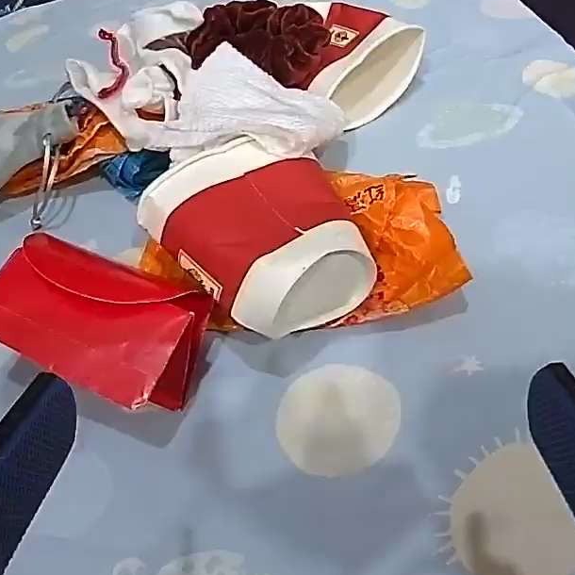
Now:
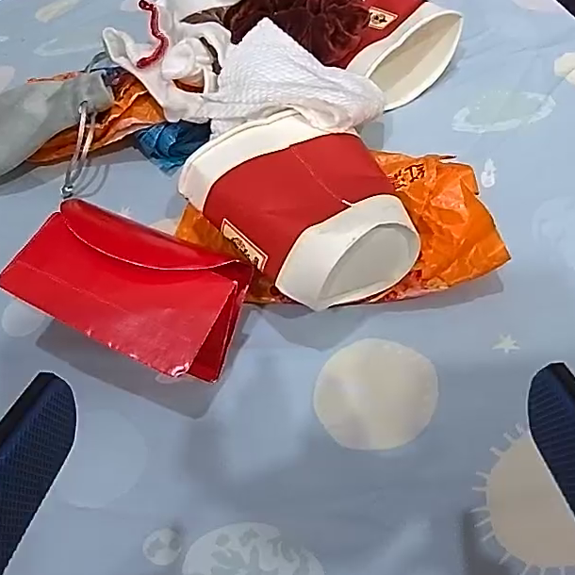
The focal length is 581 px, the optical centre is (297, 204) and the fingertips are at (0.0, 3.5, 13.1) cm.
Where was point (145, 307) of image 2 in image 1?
[104, 341]
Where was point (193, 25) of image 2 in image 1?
[155, 52]
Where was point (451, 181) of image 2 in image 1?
[411, 201]
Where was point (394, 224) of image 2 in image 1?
[347, 251]
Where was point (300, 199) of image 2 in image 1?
[252, 229]
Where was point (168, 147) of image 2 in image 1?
[132, 176]
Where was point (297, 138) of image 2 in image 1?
[251, 165]
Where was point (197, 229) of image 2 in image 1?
[159, 259]
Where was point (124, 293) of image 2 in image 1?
[84, 327]
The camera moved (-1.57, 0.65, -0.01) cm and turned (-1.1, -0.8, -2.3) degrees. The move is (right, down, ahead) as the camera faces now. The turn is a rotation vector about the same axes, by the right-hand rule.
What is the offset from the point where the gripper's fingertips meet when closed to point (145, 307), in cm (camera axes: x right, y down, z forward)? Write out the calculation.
Match in image 1: (104, 341)
Lens distortion: too large to triangulate
Depth ≈ 21.0 cm
Right of the camera ≈ -5.7 cm
Down from the camera ≈ 3.9 cm
Offset = (right, down, depth) − fingertips = (-5.7, 3.9, 21.0) − (0.0, 3.5, 13.1) = (-5.7, 0.4, 7.9) cm
If I closed now, would that point be between the fingertips? no
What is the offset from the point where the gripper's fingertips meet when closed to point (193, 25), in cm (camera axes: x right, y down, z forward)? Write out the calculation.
Match in image 1: (155, 52)
Lens distortion: too large to triangulate
Depth ≈ 33.8 cm
Right of the camera ≈ -6.3 cm
Down from the camera ≈ -10.9 cm
Offset = (right, down, depth) − fingertips = (-6.3, -10.9, 33.8) − (0.0, 3.5, 13.1) = (-6.3, -14.4, 20.7) cm
If I closed now, would that point be between the fingertips? no
